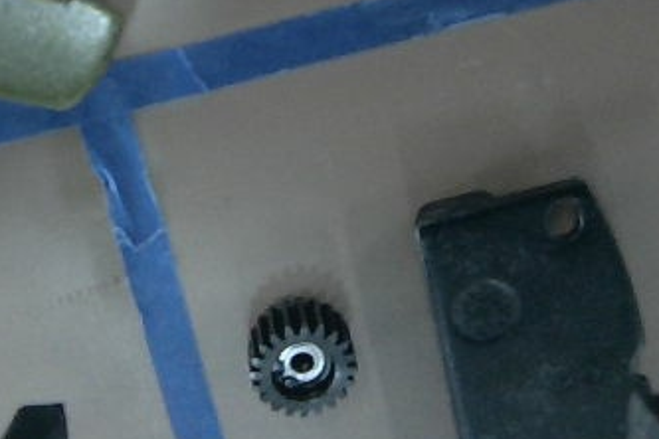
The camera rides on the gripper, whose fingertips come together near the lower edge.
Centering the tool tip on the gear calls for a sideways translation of 6 millimeters to the left.
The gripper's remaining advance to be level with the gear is 28 millimeters.
